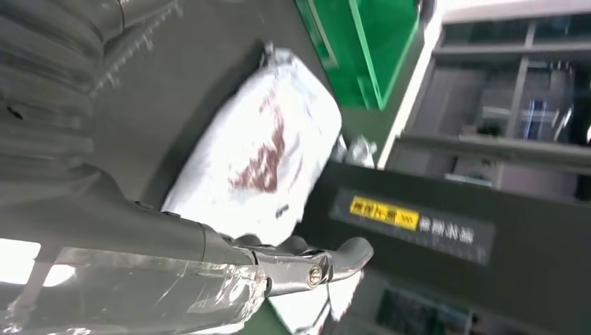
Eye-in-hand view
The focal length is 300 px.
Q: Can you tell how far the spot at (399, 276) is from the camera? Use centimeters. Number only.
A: 35.4
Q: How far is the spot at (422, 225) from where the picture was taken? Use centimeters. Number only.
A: 37.4
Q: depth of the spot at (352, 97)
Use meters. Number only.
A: 0.565
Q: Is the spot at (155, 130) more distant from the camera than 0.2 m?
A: Yes.
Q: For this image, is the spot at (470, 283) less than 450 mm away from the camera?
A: Yes.
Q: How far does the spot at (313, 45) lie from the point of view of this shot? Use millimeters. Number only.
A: 516
